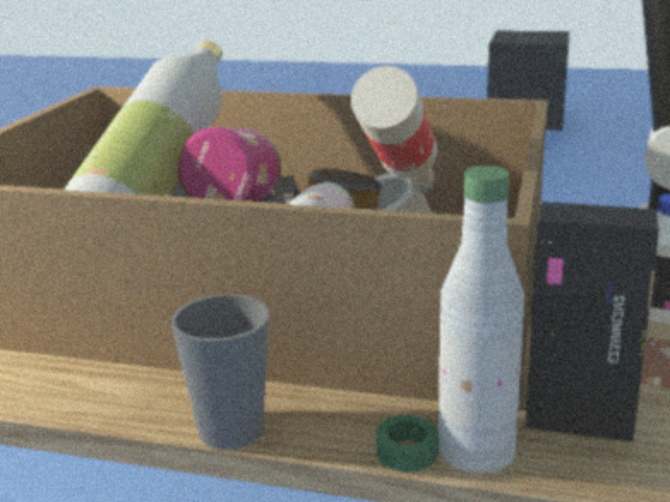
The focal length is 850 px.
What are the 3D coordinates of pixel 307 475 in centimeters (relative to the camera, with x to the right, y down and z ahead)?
(-2.2, 17.7, 67.7)

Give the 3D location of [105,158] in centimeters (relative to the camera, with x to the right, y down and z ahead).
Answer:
(-21.9, -8.8, 81.3)

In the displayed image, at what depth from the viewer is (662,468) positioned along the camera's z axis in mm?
650

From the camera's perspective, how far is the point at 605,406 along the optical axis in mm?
674

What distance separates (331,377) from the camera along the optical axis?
2.497ft

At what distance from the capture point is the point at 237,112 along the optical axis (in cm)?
110.6

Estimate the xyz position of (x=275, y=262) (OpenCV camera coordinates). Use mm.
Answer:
(-51, 10, 729)

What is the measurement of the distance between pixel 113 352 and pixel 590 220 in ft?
1.495

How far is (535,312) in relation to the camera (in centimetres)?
65.8

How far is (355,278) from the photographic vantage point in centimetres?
71.5

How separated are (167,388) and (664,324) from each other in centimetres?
48.9

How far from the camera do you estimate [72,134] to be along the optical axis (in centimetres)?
109.4

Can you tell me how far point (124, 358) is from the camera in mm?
814

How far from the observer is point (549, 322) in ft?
2.160
